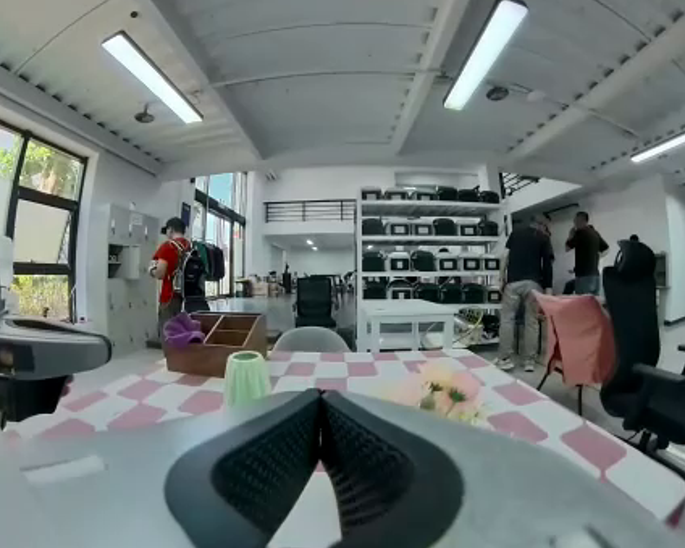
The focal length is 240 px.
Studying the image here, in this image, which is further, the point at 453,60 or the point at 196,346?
the point at 453,60

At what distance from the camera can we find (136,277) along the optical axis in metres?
2.354

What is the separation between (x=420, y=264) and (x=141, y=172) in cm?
432.2

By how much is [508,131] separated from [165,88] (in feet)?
12.856

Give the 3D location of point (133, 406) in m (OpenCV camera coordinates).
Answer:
(-0.333, 0.217, 0.286)

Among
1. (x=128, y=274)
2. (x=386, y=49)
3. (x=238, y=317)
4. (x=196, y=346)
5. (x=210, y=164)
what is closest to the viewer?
(x=196, y=346)

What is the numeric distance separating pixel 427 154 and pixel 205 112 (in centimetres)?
298.5

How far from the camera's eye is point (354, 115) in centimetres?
262.2

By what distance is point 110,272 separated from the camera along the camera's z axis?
7.282 feet

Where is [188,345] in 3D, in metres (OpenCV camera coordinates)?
(-0.316, 0.149, 0.439)

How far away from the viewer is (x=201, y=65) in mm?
1458

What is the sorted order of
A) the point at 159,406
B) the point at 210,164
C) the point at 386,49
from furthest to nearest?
the point at 210,164
the point at 386,49
the point at 159,406

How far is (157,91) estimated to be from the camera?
1396 millimetres

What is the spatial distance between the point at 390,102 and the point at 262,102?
1409mm

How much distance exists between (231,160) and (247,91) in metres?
1.376

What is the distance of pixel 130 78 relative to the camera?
1438mm

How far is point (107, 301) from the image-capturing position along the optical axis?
6.735ft

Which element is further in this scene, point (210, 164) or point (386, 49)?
point (210, 164)

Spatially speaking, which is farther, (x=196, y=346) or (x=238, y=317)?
(x=238, y=317)

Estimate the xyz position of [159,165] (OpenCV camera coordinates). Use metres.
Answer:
(-3.005, -1.803, 3.214)

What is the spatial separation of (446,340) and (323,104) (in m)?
2.631

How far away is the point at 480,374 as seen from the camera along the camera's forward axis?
46.9 centimetres

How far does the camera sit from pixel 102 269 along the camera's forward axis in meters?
2.037
